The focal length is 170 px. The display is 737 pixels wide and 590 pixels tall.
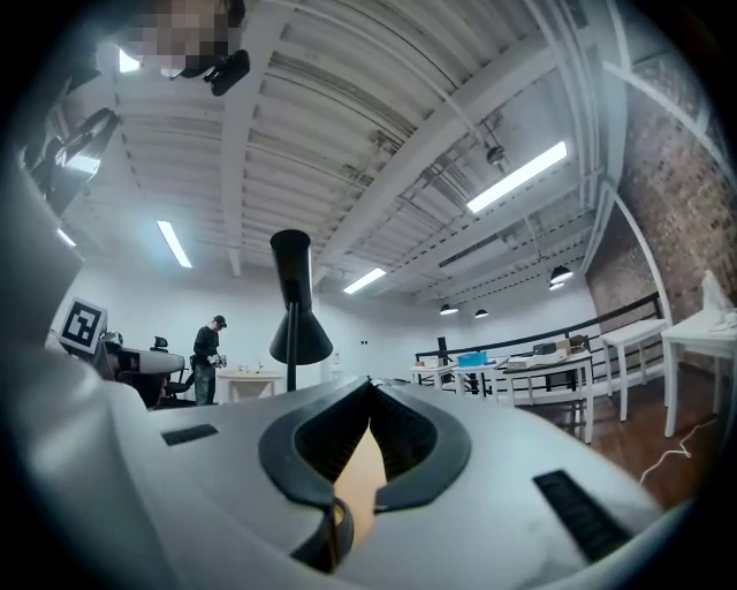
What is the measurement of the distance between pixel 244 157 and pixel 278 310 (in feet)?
9.61

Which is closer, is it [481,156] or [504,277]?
[481,156]

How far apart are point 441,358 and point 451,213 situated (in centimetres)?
226.7

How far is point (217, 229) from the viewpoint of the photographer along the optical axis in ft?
7.15

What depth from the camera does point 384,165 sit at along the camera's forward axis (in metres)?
1.66

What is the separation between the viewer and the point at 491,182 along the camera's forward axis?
5.921ft

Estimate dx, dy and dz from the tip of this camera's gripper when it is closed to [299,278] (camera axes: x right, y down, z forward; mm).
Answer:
(-79, -71, 101)

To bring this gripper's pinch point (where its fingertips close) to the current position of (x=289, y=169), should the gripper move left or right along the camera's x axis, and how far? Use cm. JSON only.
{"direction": "left", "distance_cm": 85.7}

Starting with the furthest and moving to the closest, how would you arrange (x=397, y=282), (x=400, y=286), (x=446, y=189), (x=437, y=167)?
1. (x=400, y=286)
2. (x=397, y=282)
3. (x=446, y=189)
4. (x=437, y=167)

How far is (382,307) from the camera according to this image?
204.61 inches

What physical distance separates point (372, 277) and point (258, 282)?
2.47m

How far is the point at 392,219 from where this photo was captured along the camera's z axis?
8.229ft

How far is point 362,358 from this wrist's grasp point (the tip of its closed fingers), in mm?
4493

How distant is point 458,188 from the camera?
6.400 ft

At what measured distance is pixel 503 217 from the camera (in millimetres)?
2143

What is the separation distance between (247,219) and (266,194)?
2.057 ft

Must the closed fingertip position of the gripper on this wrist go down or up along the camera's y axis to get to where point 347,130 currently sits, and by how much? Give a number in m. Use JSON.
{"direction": "up", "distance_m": 1.560}

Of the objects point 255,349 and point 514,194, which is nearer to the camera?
point 514,194

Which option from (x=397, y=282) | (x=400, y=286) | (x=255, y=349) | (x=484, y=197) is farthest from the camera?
(x=400, y=286)

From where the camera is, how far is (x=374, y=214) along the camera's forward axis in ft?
6.35

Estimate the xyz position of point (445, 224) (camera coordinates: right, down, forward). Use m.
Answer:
(1.251, -1.129, 2.626)

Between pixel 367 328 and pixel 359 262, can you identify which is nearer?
pixel 359 262

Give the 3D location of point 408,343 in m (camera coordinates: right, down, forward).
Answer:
(1.240, 1.621, 5.314)

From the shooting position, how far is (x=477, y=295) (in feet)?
16.26

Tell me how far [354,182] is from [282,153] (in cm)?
84.3

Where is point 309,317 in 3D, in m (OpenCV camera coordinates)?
(-0.104, 0.043, 0.291)

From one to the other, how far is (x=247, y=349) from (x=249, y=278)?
1.48 metres
